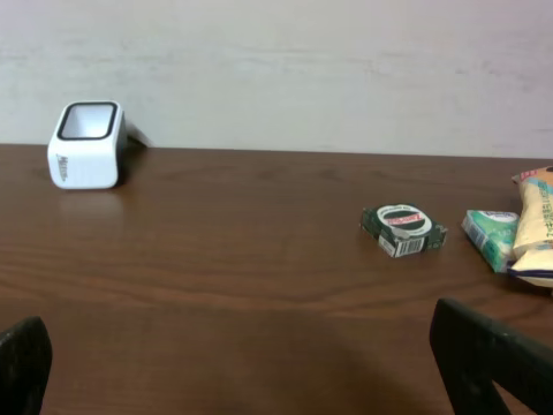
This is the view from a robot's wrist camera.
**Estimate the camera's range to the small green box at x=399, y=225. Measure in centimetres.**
Around 38.6 cm.

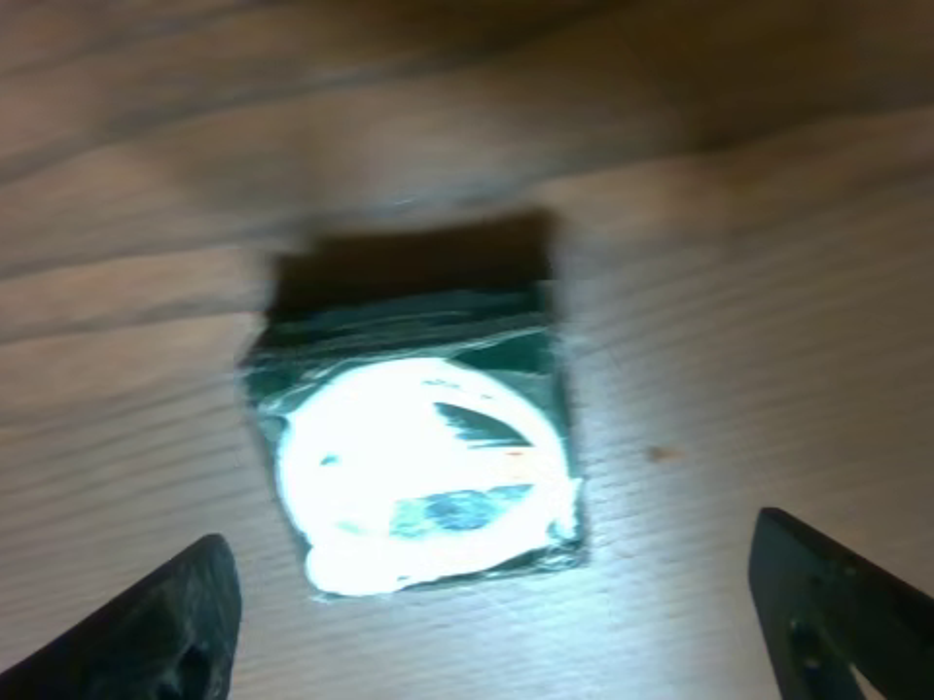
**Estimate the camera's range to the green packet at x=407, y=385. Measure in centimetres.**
Around 11.5 cm.

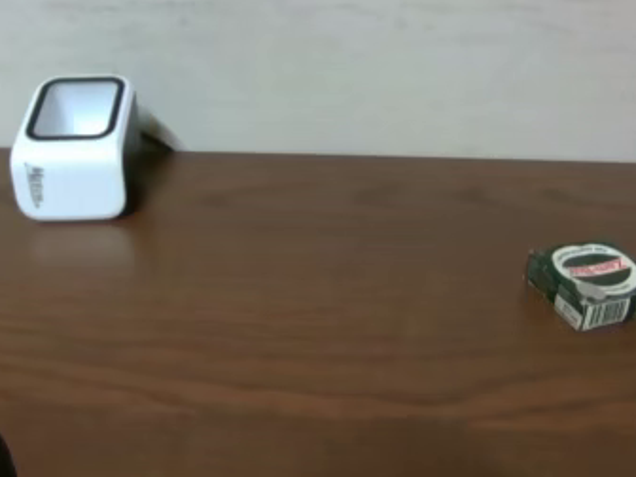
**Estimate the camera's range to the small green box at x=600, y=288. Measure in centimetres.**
Around 37.8 cm.

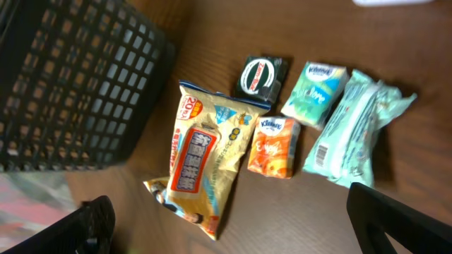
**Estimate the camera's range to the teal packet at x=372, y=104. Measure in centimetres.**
Around 21.8 cm.

